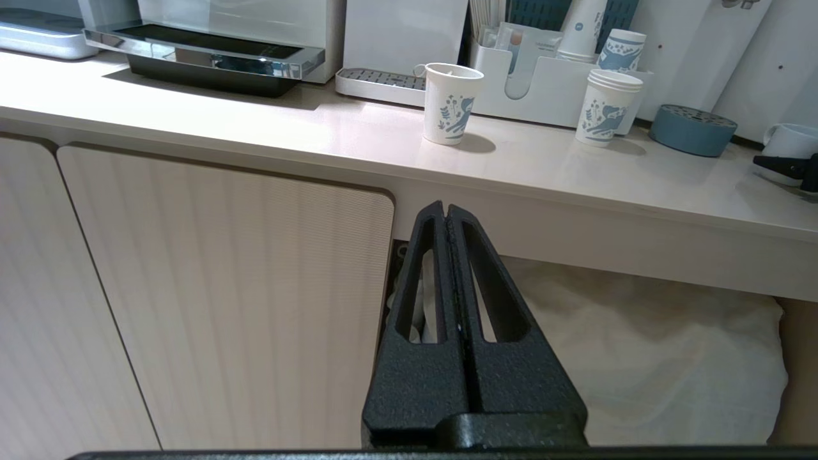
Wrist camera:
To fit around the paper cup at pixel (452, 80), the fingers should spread 6 centimetres.
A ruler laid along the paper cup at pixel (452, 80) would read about 11 centimetres.
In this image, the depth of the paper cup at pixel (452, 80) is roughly 49 centimetres.
